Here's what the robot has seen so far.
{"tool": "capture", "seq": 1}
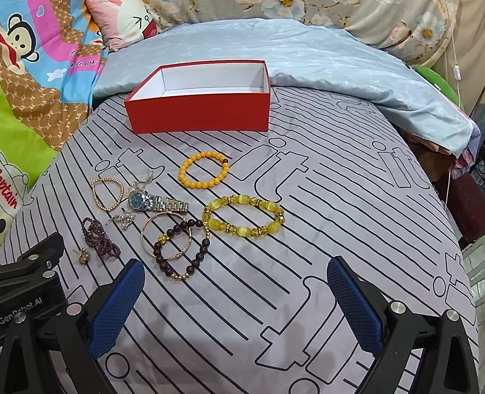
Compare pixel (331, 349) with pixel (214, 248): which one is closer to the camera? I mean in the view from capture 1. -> Pixel (331, 349).
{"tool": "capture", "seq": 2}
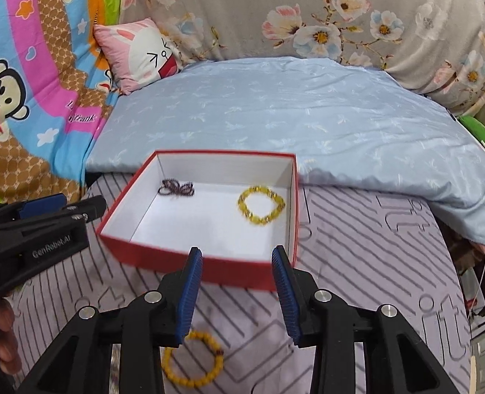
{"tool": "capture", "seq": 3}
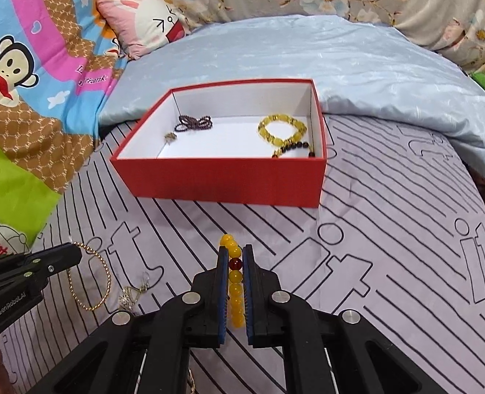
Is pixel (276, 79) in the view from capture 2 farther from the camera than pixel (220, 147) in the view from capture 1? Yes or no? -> Yes.
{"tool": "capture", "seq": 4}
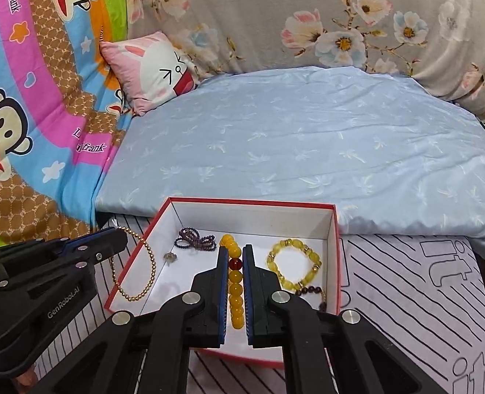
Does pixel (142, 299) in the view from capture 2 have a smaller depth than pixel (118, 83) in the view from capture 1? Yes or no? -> Yes.
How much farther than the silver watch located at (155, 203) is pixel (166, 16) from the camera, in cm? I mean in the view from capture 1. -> 64.1 cm.
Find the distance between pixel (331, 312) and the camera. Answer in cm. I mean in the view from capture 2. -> 6.7 cm.
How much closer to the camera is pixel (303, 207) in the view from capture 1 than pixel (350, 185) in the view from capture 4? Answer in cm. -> 6.9 cm.
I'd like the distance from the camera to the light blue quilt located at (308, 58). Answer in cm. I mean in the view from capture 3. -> 43.5 cm.
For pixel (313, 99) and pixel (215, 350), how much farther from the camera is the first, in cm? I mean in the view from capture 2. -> 39.9 cm.
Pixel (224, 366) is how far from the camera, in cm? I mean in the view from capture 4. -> 19.1 cm.
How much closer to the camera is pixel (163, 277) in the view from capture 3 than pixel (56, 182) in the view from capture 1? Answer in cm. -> 7.6 cm.
